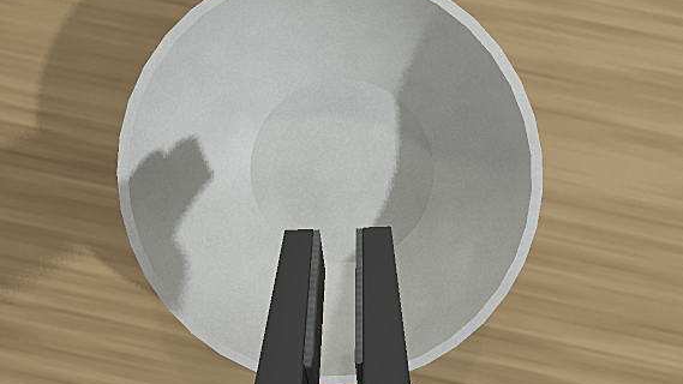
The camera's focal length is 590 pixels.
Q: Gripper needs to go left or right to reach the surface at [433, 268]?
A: right
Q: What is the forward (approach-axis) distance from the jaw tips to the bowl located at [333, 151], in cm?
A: 6.6 cm
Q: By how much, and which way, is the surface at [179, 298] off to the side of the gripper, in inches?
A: 1.9 in left
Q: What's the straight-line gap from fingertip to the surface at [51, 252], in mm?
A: 134 mm
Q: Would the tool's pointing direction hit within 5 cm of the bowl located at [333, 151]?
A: yes
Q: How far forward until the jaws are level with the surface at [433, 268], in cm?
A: 3.2 cm
